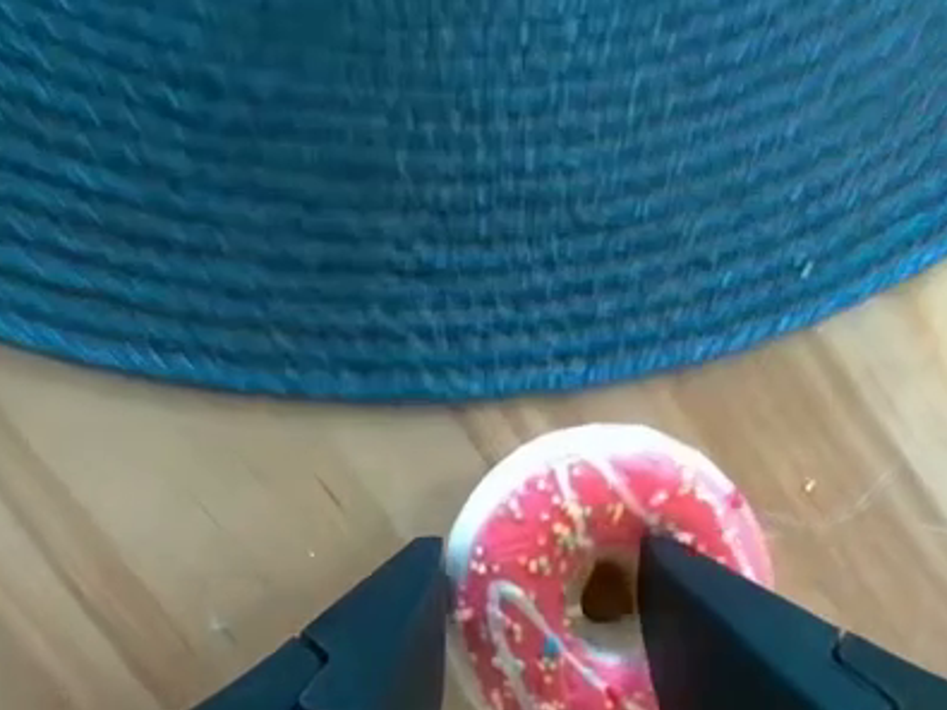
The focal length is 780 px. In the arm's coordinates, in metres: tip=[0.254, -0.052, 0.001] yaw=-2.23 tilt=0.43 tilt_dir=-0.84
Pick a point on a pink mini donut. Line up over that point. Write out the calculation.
Pink mini donut: at (598, 483)
Going straight down, the gripper lands at: (555, 568)
Gap right in the picture: about 0.005 m
Gap up in the picture: about 0.011 m
Picture right, in the arm's axes = (cos(yaw), sin(yaw)) = (cos(-2.23), sin(-2.23)) = (-0.612, -0.790)
Picture up, in the arm's axes = (-sin(yaw), cos(yaw)) = (0.790, -0.612)
Move = gap right * picture right + gap up * picture up = 0.005 * (-0.612, -0.790) + 0.011 * (0.790, -0.612) = (0.006, -0.011) m
Target = tip + move = (0.254, -0.052) + (0.006, -0.011) = (0.260, -0.063) m
Distance to move = sqrt(0.006^2 + (-0.011)^2) = 0.013 m
Lined up to begin with (within 0.02 m)? 0.013 < 0.02, so yes
